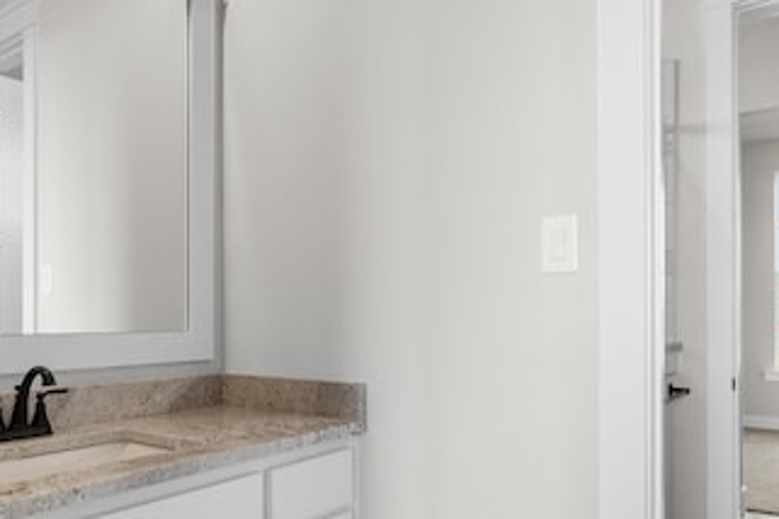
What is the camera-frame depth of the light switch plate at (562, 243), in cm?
155.5
